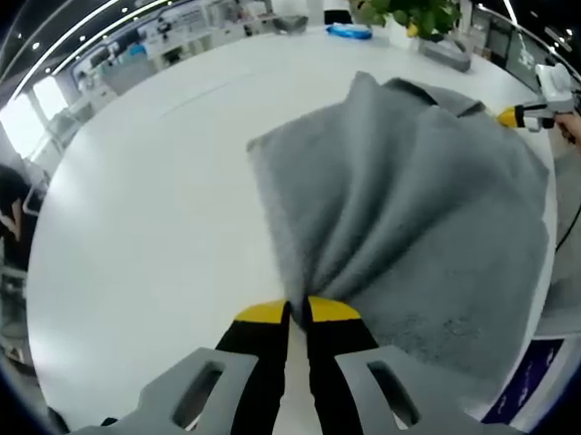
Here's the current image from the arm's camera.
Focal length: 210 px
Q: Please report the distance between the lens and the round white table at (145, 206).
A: 20 centimeters
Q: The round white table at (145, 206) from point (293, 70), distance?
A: 37 centimeters
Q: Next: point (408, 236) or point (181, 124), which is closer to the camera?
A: point (408, 236)
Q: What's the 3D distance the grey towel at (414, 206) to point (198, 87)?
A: 49 centimeters
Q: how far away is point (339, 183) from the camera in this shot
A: 16 centimeters
